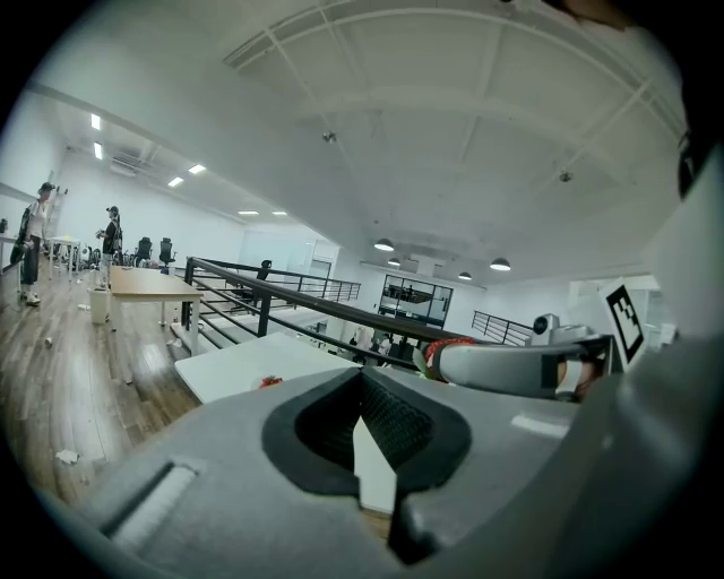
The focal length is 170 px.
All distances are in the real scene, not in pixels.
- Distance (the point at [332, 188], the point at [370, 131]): 1.7 meters
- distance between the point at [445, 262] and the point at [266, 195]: 6.7 meters
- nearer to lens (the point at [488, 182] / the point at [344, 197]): the point at [488, 182]
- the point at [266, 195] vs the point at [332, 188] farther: the point at [332, 188]
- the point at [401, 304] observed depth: 7.7 meters
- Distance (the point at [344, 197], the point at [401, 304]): 5.2 meters
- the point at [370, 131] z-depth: 2.5 meters
